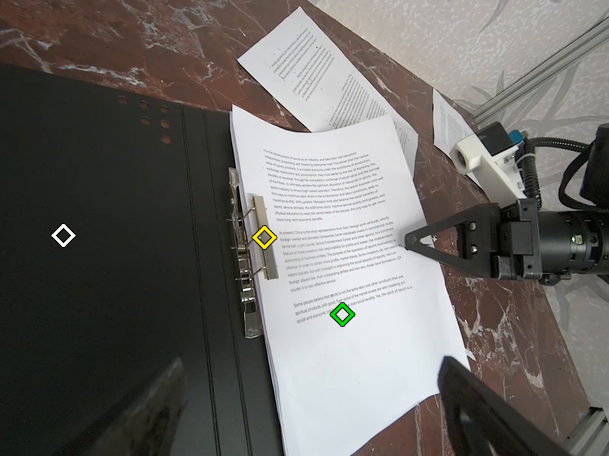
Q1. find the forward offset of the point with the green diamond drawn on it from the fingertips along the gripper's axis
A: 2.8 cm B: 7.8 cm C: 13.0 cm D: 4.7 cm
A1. C

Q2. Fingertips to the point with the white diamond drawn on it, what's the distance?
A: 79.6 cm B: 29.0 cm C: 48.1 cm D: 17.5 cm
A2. D

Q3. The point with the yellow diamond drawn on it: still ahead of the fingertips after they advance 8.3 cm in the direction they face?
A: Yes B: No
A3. A

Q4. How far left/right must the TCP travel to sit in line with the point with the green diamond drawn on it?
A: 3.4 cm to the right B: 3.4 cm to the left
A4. A

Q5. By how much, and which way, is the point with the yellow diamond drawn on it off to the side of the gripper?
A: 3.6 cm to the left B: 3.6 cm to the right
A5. A

